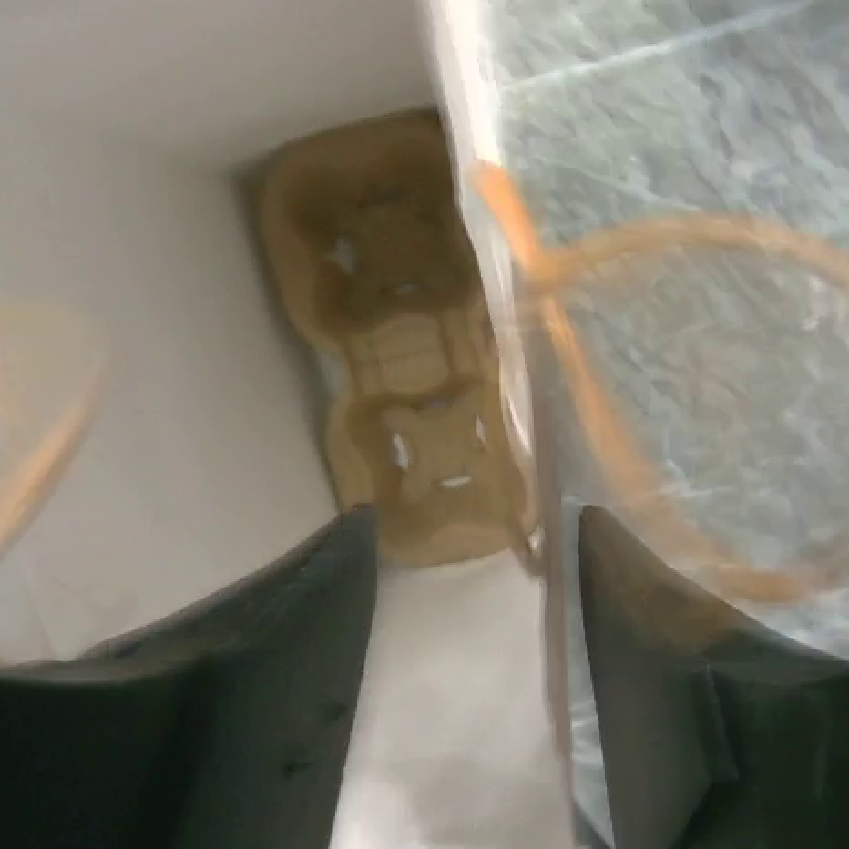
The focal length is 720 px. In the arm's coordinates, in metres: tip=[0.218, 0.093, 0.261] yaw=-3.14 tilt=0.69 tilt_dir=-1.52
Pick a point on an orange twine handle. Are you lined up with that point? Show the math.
Orange twine handle: at (709, 556)
Going straight down, the gripper lands at: (513, 381)
Gap right in the picture ≈ 0.114 m
Gap up in the picture ≈ -0.101 m
Picture right, in the arm's axes = (cos(yaw), sin(yaw)) = (cos(-3.14), sin(-3.14)) = (-1.000, -0.002)
Picture up, in the arm's axes = (-sin(yaw), cos(yaw)) = (0.002, -1.000)
Move = gap right · picture right + gap up · picture up = 0.114 · (-1.000, -0.002) + (-0.101) · (0.002, -1.000) = (-0.114, 0.101) m
Target = tip + move = (0.218, 0.093) + (-0.114, 0.101) = (0.104, 0.194) m
Distance to move = √((-0.114)² + 0.101²) = 0.152 m
Lined up (within 0.02 m)? 0.152 ≥ 0.02, so no
